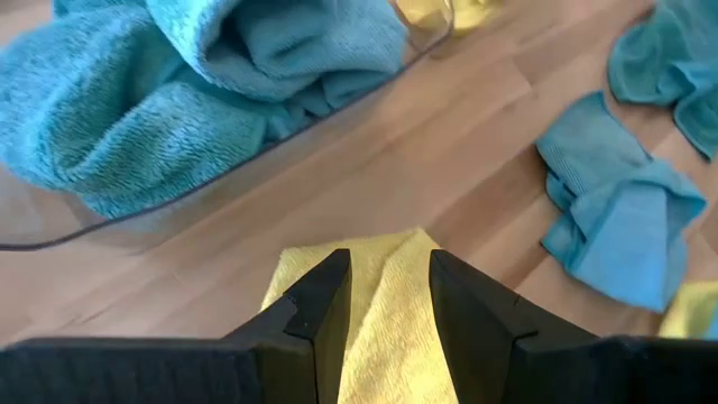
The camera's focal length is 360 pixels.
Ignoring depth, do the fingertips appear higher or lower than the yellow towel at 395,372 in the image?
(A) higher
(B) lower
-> A
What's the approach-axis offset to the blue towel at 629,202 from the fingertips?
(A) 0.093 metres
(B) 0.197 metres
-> B
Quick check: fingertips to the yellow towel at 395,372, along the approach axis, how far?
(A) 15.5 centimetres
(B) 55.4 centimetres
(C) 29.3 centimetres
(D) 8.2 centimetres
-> D
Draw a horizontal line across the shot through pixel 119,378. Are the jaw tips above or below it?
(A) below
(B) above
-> B
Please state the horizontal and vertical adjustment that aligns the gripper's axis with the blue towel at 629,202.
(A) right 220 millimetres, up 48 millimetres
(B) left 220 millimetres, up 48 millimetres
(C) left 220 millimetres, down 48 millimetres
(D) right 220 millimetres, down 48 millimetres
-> D
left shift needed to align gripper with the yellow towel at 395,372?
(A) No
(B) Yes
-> A
